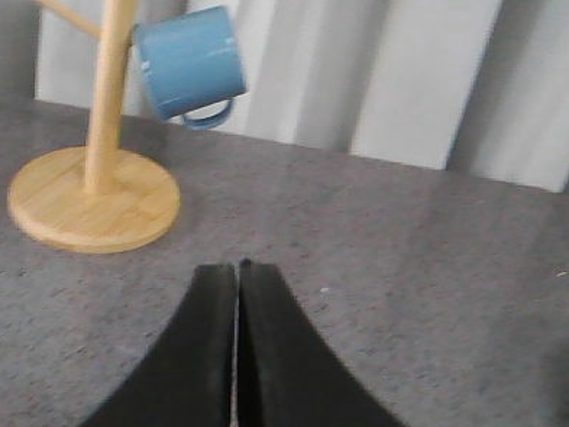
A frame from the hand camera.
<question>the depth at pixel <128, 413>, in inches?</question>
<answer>2.9in.</answer>
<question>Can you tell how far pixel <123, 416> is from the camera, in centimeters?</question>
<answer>7.2cm.</answer>
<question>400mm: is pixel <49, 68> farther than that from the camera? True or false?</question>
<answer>True.</answer>
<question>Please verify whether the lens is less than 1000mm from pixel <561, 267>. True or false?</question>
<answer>True.</answer>
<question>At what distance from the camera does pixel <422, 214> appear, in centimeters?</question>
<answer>65.2cm.</answer>
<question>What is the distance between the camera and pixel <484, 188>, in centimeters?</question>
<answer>71.4cm.</answer>
